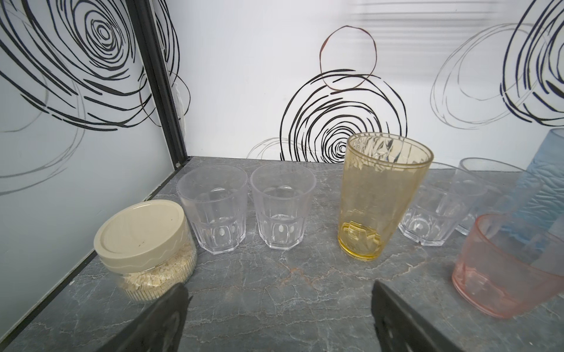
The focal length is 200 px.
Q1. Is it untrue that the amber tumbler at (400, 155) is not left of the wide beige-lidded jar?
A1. no

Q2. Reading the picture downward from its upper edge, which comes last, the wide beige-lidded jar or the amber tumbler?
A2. the wide beige-lidded jar

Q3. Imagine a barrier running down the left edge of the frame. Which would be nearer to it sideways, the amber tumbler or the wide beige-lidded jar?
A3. the wide beige-lidded jar

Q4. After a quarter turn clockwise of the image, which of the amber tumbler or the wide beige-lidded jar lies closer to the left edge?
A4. the wide beige-lidded jar

